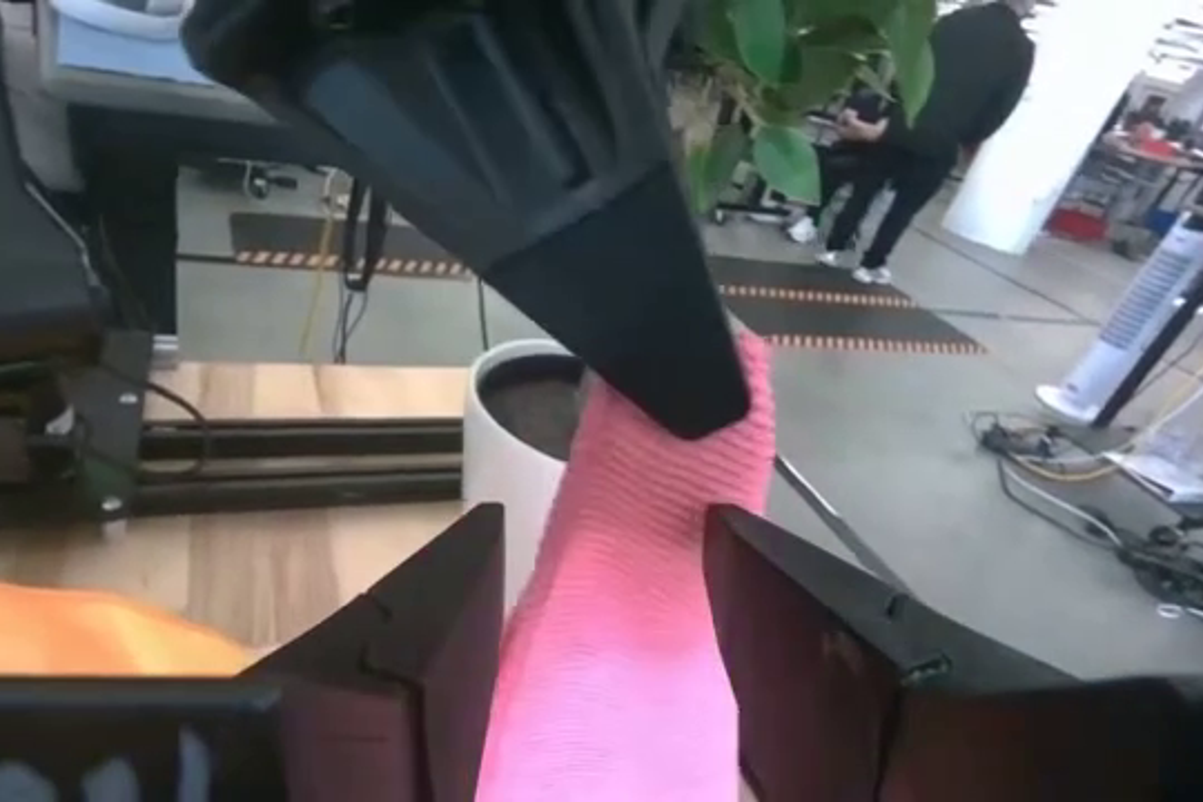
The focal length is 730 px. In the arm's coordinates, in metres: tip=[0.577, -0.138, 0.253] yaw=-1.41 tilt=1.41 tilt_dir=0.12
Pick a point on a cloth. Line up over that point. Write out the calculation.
Cloth: pixel (615, 709)
Where the gripper would land: (606, 528)
Offset right in the image ≈ 0.011 m
Offset up in the image ≈ -0.010 m
Image right, in the arm's axes = (cos(yaw), sin(yaw)) = (cos(-1.41), sin(-1.41)) = (0.160, -0.987)
Image up, in the arm's axes = (-sin(yaw), cos(yaw)) = (0.987, 0.160)
Move = offset right × image right + offset up × image up = 0.011 × (0.160, -0.987) + (-0.010) × (0.987, 0.160) = (-0.008, -0.012) m
New position = tip + move = (0.577, -0.138) + (-0.008, -0.012) = (0.569, -0.150) m
Distance to move = √((-0.008)² + (-0.012)²) = 0.014 m
Lined up already (within 0.02 m)? 0.014 < 0.02, so yes
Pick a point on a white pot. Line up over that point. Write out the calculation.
White pot: pixel (513, 471)
Where the gripper would land: (606, 528)
Offset right in the image ≈ 0.013 m (as if seen from straight overhead; perspective puts the point's pixel left of the landing spot)
Offset up in the image ≈ 0.208 m
Image right, in the arm's axes = (cos(yaw), sin(yaw)) = (cos(-1.41), sin(-1.41)) = (0.160, -0.987)
Image up, in the arm's axes = (-sin(yaw), cos(yaw)) = (0.987, 0.160)
Move = offset right × image right + offset up × image up = 0.013 × (0.160, -0.987) + 0.208 × (0.987, 0.160) = (0.207, 0.020) m
New position = tip + move = (0.577, -0.138) + (0.207, 0.020) = (0.784, -0.118) m
Distance to move = √(0.207² + 0.020²) = 0.208 m
Lined up already (within 0.02 m)? 0.208 ≥ 0.02, so no
